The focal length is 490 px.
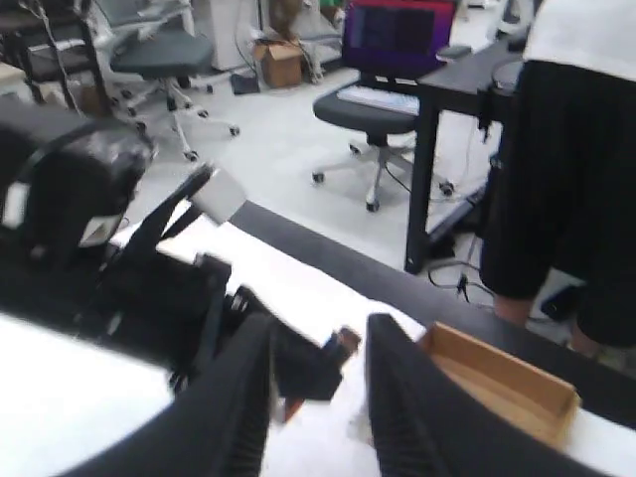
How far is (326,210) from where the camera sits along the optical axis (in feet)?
6.88

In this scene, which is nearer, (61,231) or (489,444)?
(489,444)

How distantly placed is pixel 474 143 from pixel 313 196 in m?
0.97

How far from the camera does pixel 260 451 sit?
104 millimetres

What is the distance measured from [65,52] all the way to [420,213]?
4.958ft

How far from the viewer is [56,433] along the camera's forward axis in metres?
0.51

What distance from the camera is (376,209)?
207.2 centimetres

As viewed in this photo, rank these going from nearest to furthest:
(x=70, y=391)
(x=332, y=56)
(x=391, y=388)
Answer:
(x=391, y=388) → (x=70, y=391) → (x=332, y=56)

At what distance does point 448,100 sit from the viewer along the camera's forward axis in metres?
1.32

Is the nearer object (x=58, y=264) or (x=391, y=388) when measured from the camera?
(x=391, y=388)

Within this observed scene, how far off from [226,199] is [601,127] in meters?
0.79

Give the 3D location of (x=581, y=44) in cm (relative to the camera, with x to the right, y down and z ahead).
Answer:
(42.3, -27.7, 79.0)

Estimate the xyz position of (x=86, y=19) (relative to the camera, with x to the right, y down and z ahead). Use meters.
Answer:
(-0.888, -0.757, 1.887)

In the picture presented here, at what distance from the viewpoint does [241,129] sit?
9.337 feet

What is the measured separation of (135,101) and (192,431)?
3.21 metres

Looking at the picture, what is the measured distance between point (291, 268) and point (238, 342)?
23.96 inches

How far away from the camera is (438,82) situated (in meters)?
1.33

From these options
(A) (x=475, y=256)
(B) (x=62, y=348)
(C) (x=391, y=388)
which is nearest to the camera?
(C) (x=391, y=388)

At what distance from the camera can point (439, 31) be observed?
186.3cm

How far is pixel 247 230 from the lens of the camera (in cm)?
79.7

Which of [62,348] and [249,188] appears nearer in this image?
[62,348]

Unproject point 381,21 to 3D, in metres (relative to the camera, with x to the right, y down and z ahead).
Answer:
(0.259, -0.803, 2.015)

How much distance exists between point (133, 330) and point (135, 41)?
2.69 m
